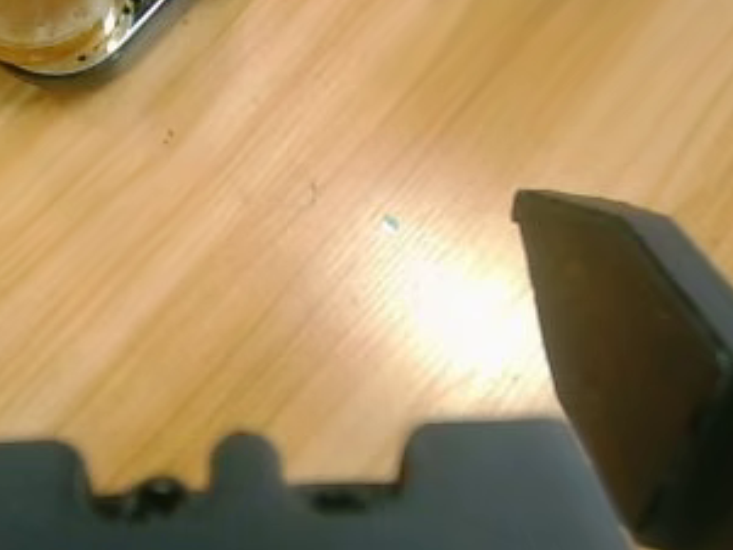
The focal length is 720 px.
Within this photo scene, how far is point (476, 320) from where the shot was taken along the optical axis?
0.294 m

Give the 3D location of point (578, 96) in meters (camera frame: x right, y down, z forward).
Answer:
(0.085, -0.074, 0.322)

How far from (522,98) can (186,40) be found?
13.9 centimetres

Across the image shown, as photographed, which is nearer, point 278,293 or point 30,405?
point 30,405

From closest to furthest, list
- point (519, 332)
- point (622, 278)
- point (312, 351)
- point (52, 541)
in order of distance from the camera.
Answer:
point (52, 541) < point (622, 278) < point (312, 351) < point (519, 332)

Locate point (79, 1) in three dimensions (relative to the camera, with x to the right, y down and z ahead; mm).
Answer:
(-86, -84, 209)

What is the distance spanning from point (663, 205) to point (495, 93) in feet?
0.268

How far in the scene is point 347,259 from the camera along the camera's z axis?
0.284 meters

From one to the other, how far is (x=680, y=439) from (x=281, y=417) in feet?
0.644

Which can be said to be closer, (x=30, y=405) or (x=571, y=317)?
(x=571, y=317)

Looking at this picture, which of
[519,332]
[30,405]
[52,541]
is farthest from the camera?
[519,332]

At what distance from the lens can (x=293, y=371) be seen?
0.888 feet

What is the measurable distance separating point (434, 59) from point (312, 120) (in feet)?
0.190

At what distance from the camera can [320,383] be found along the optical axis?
273 millimetres

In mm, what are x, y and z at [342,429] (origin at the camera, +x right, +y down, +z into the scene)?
(-9, 58, 272)

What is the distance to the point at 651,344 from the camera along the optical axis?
91 millimetres

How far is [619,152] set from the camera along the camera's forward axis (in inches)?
12.68

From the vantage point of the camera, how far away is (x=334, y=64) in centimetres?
29.6

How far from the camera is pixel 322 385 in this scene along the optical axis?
27.3 cm

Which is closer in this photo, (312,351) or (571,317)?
(571,317)

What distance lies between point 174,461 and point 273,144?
0.127m

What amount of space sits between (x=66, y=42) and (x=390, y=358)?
0.163 meters

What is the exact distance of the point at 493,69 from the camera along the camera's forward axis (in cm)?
31.4
